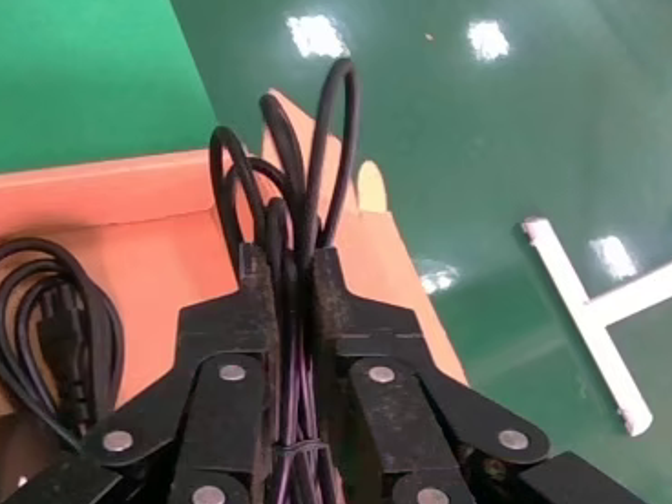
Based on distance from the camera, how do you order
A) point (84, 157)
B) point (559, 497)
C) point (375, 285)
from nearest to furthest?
point (559, 497) → point (84, 157) → point (375, 285)

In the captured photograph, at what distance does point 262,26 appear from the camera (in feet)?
5.234

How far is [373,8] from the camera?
6.054 ft

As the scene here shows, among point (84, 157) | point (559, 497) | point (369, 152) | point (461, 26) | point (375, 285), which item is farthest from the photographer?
point (461, 26)

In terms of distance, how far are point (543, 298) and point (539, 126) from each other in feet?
1.566

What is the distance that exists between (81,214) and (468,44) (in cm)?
175.7

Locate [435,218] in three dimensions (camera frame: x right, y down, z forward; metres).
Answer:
(0.194, -0.068, 1.649)

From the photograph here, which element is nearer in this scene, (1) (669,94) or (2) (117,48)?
(2) (117,48)

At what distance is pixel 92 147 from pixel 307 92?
1.222m

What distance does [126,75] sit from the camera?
43.6 cm

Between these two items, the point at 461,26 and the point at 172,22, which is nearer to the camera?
the point at 172,22

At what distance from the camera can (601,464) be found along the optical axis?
1602mm

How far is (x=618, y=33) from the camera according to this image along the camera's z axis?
2418 mm

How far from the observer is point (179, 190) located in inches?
15.02

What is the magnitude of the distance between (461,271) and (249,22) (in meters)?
0.650

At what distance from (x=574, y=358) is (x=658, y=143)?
842mm

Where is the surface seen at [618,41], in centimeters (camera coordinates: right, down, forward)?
(79.6, -60.4, 239.6)

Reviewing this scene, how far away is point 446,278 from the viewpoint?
160.2 centimetres

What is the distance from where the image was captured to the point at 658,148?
2243mm

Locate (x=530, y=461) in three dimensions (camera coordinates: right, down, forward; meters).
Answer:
(0.023, 0.025, 0.099)

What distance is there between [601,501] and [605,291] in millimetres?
1839

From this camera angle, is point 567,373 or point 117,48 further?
point 567,373

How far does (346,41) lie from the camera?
5.682 feet
